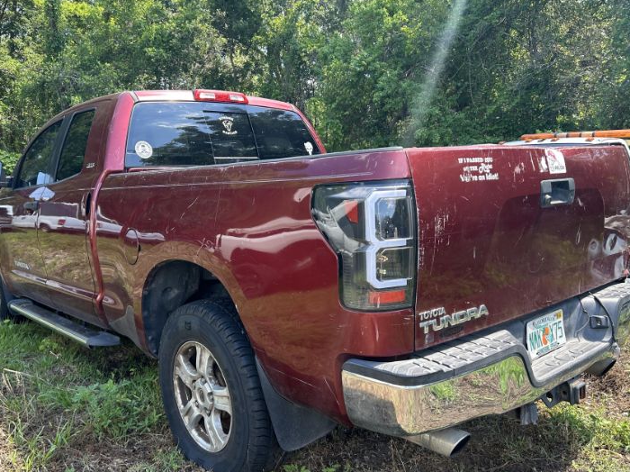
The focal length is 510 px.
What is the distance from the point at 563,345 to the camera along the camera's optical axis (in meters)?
2.48

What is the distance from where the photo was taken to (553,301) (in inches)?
95.8

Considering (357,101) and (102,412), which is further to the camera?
(357,101)

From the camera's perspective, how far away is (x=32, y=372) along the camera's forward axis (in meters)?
3.71

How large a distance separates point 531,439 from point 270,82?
17280 mm

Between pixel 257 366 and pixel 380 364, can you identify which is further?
pixel 257 366

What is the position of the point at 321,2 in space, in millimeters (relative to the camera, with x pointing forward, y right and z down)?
(18863, 228, -8434)

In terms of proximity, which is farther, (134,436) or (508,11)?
(508,11)

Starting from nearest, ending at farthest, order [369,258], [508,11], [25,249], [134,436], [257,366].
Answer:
[369,258] < [257,366] < [134,436] < [25,249] < [508,11]

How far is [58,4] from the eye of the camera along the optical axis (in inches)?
767

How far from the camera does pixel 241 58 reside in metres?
18.9

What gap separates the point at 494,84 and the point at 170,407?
1222cm

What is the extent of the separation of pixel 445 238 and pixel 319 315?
1.79 ft

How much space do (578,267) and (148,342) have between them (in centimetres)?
234

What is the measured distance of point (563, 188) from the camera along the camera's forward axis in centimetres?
240

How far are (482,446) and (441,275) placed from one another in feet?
4.52

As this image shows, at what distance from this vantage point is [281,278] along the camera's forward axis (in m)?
2.01

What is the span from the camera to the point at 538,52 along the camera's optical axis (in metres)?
12.0

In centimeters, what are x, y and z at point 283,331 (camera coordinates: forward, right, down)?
(205, -13, 38)

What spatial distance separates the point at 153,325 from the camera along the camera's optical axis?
2.92 meters

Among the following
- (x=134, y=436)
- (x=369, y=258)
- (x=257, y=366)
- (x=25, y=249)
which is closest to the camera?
(x=369, y=258)

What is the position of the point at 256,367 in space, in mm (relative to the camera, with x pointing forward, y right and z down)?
(2273, -261, 592)

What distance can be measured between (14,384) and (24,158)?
2070mm
